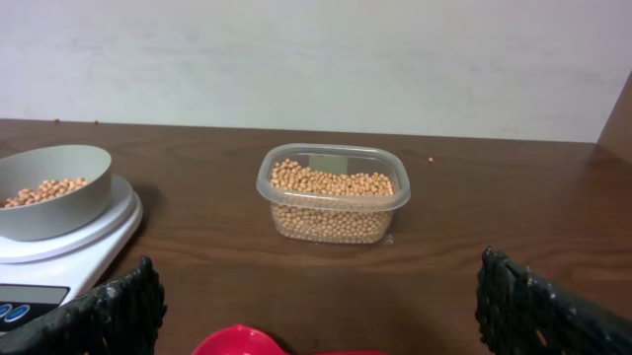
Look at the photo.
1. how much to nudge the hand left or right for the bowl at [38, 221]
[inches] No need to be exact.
left 9
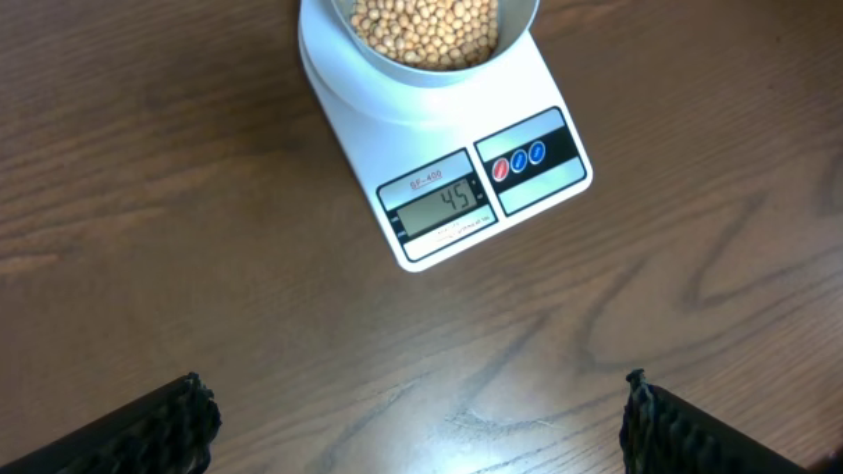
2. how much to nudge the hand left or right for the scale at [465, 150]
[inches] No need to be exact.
right 1
